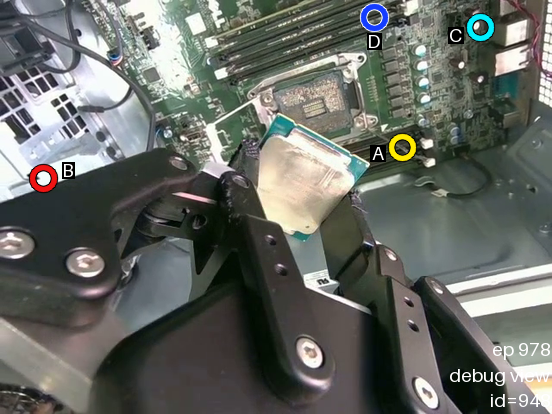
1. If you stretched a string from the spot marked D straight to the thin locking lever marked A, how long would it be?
Roughly 12 cm
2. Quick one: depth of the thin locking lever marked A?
Roughly 32 cm
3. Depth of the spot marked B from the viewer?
Roughly 25 cm
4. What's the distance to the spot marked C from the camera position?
Roughly 26 cm
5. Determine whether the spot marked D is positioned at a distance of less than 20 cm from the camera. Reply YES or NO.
NO
